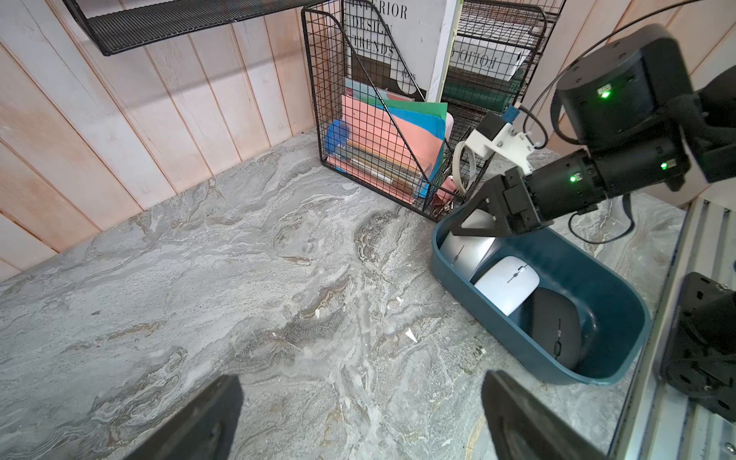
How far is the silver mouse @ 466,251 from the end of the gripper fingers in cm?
From the end effector fingertips to the silver mouse @ 466,251 it is 32.1 centimeters.

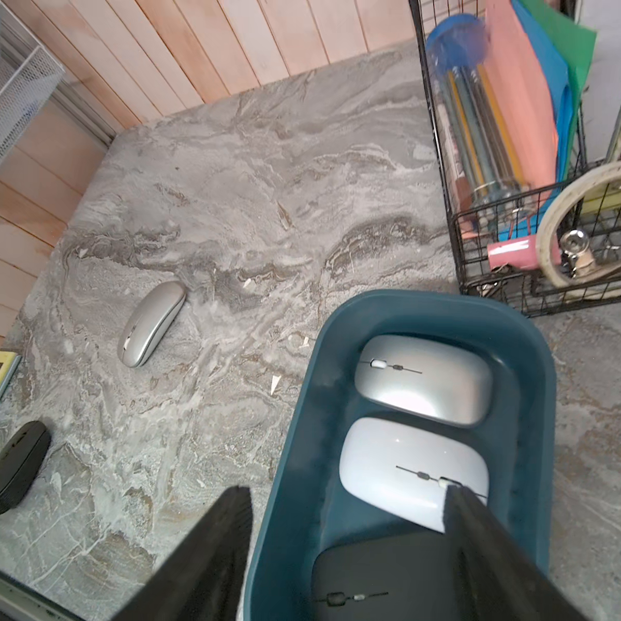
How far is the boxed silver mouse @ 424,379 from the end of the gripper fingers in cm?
From the end effector fingertips to the boxed silver mouse @ 424,379 it is 18.2 centimeters.

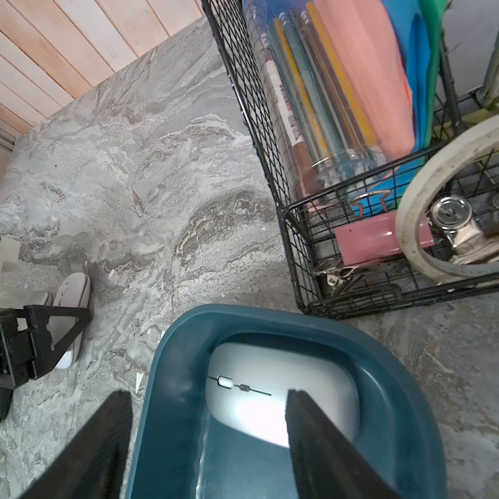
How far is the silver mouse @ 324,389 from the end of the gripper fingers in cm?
From the end effector fingertips to the silver mouse @ 324,389 it is 11.6 centimeters.

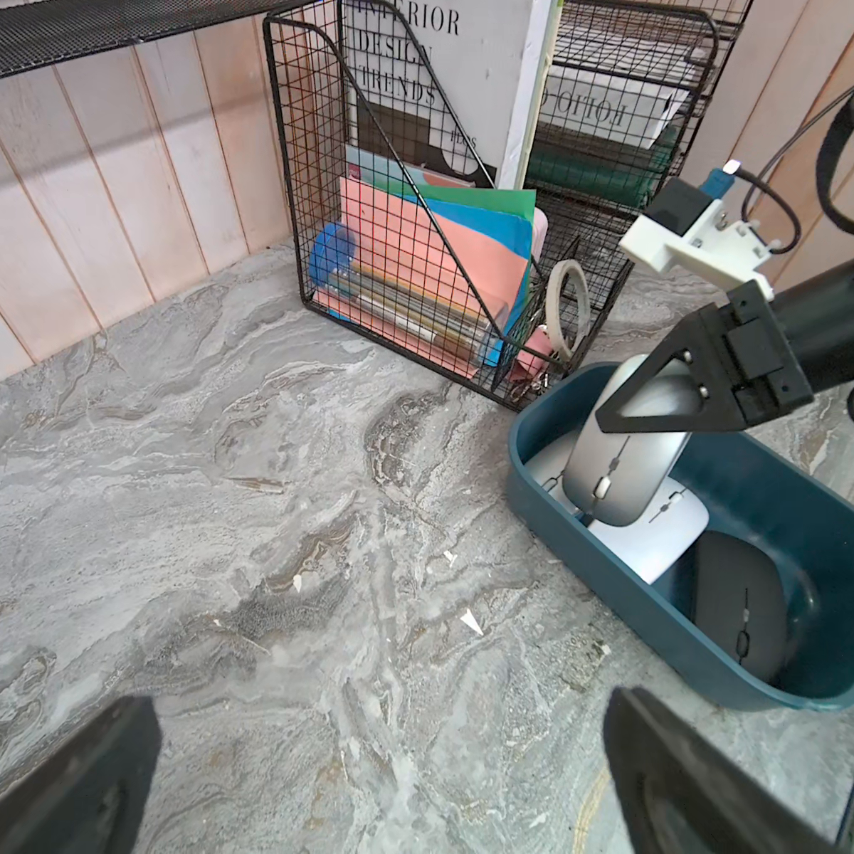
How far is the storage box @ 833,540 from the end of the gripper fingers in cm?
From the end effector fingertips to the storage box @ 833,540 it is 40.8 centimeters.

